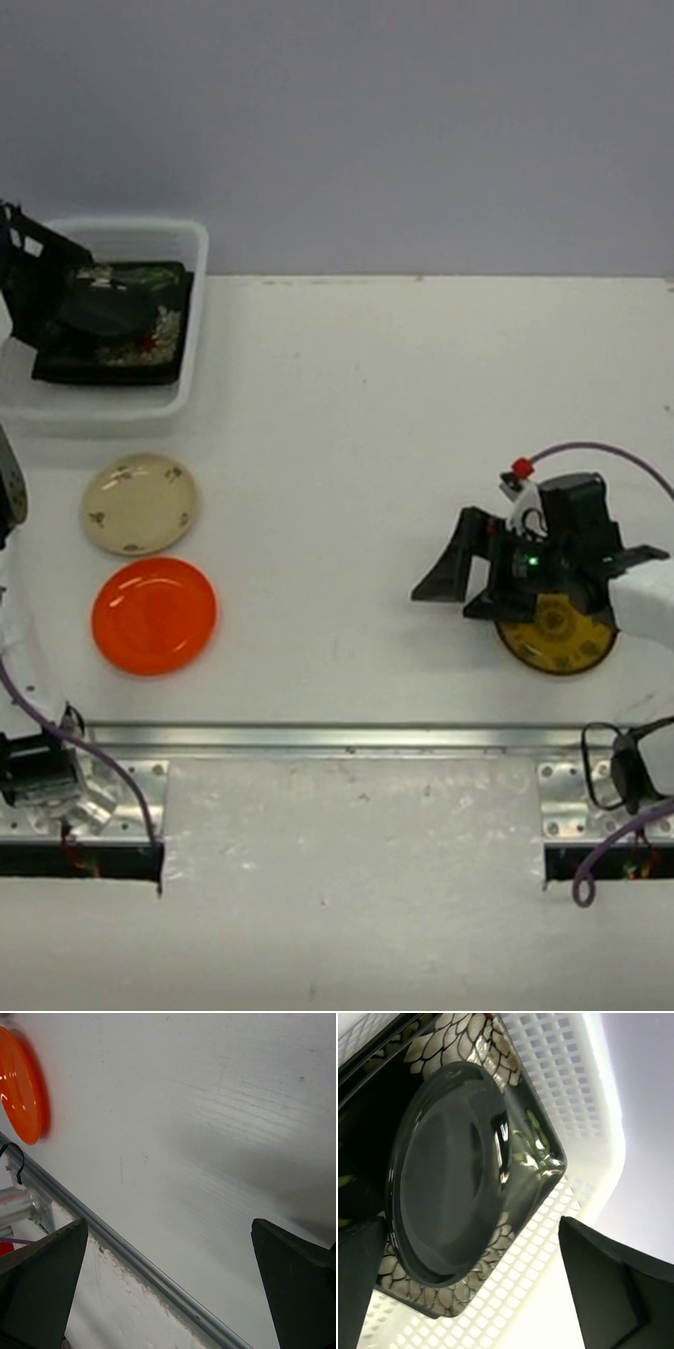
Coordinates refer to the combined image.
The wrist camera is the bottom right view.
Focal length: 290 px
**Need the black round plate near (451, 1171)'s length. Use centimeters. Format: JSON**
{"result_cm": 15.3}

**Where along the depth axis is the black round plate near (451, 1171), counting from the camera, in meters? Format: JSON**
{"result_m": 0.199}

